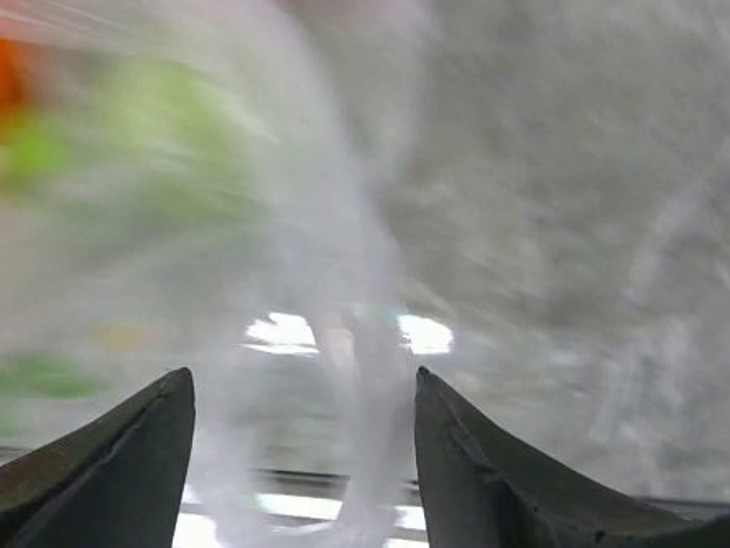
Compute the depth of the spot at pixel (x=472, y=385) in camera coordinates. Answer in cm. 27.9 cm
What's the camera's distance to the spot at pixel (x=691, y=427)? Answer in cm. 25.4 cm
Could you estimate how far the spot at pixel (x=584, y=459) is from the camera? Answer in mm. 268 mm
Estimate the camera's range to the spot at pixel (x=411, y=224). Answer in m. 0.276 m
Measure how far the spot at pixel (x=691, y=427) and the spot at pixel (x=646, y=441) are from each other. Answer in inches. 0.7 in
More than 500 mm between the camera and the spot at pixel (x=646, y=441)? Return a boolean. False
